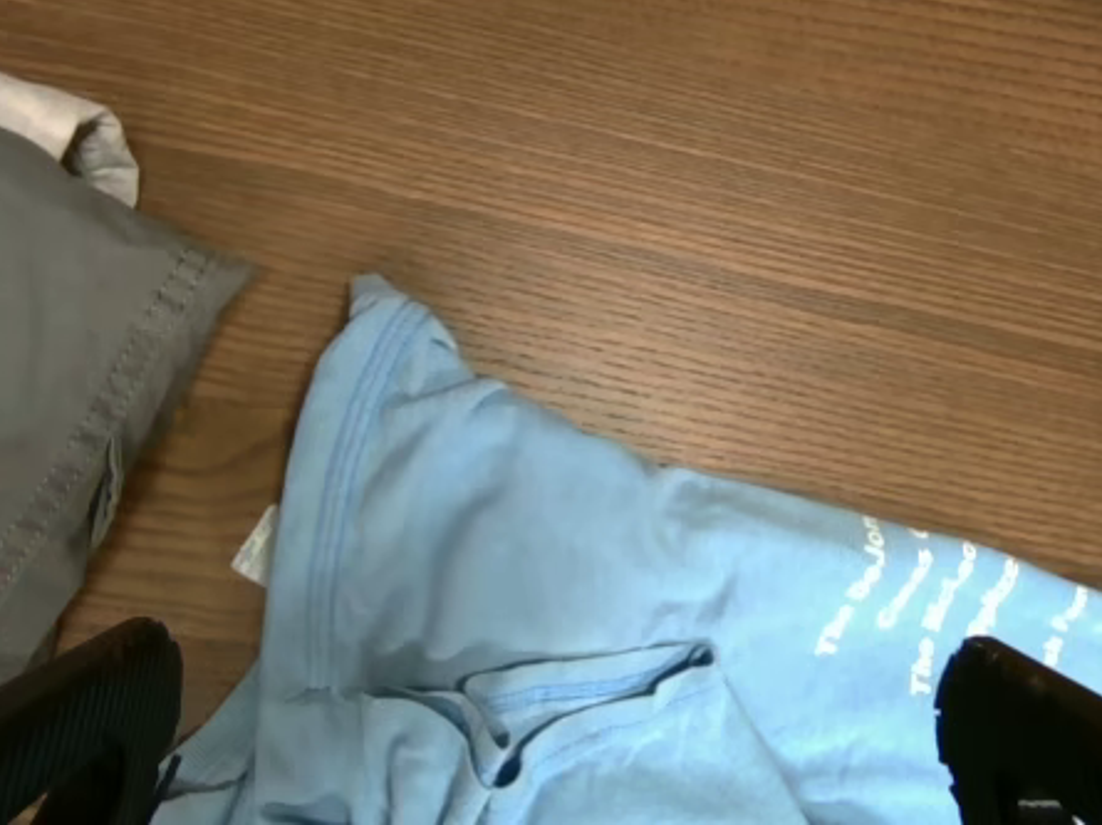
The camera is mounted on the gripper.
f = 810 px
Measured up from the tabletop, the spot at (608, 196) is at 0.000 meters.
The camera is 0.302 meters above the tabletop.
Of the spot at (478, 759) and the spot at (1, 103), the spot at (1, 103) is higher.
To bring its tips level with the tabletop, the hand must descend 0.206 meters.
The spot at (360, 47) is 0.000 meters above the tabletop.
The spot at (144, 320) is 0.056 meters above the tabletop.
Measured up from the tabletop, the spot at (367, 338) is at 0.017 meters.
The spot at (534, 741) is 0.019 meters above the tabletop.
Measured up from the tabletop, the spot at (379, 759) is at 0.017 meters.
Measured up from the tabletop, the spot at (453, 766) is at 0.015 meters.
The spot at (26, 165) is 0.055 meters above the tabletop.
